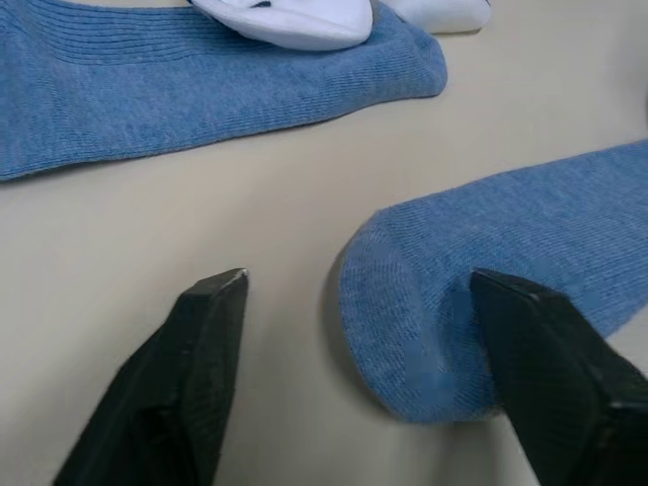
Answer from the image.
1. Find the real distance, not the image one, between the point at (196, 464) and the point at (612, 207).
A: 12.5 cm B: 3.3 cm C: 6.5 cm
A
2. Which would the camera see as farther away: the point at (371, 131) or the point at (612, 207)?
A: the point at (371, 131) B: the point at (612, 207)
A
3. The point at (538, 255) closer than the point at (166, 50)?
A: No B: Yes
B
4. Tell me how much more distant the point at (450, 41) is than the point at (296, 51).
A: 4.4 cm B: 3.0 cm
A
